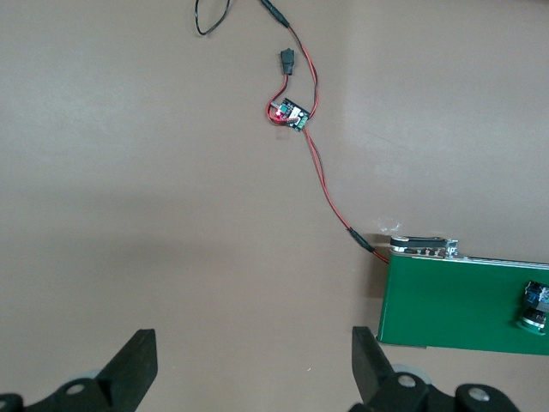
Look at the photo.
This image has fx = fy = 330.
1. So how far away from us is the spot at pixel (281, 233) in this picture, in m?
0.581 m
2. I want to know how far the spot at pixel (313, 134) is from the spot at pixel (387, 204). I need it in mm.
177 mm
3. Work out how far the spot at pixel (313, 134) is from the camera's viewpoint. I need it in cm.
55.7 cm
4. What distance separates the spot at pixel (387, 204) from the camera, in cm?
57.9 cm
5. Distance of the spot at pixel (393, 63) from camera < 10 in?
No
